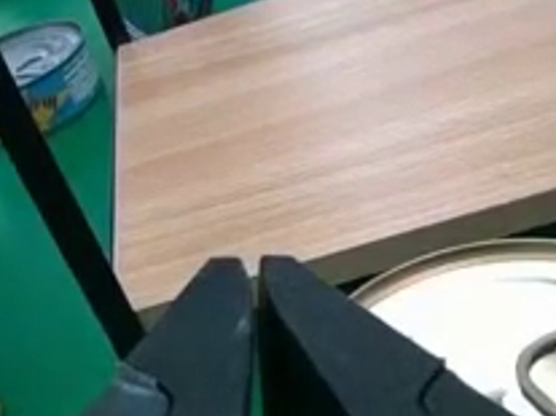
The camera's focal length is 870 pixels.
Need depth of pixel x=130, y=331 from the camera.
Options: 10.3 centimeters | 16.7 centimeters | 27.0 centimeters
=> 27.0 centimeters
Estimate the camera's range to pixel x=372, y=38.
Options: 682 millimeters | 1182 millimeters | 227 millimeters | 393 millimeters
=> 393 millimeters
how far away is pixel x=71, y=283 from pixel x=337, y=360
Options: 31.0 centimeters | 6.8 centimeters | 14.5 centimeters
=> 31.0 centimeters
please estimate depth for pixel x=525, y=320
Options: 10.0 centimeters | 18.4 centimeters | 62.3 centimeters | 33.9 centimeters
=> 18.4 centimeters
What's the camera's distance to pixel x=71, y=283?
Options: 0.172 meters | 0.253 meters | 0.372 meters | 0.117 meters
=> 0.372 meters
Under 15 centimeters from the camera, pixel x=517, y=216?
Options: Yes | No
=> No
